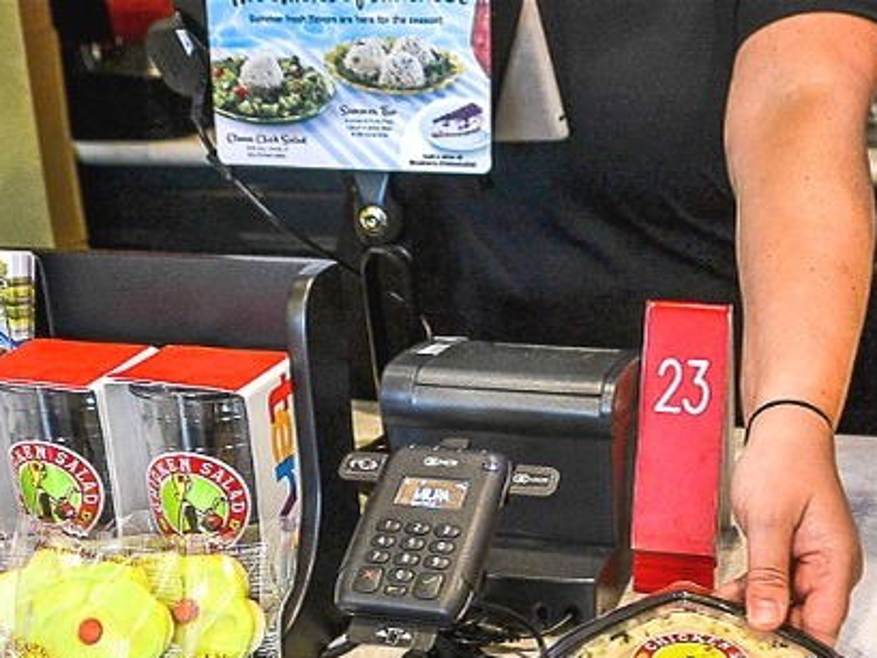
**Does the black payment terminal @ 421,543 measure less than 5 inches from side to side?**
Yes.

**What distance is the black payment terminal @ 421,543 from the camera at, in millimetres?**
Its depth is about 1031 millimetres.

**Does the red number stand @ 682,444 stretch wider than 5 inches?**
No.

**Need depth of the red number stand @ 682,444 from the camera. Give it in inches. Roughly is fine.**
That's 45 inches.

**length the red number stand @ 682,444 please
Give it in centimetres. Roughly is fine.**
Maybe 16 centimetres.

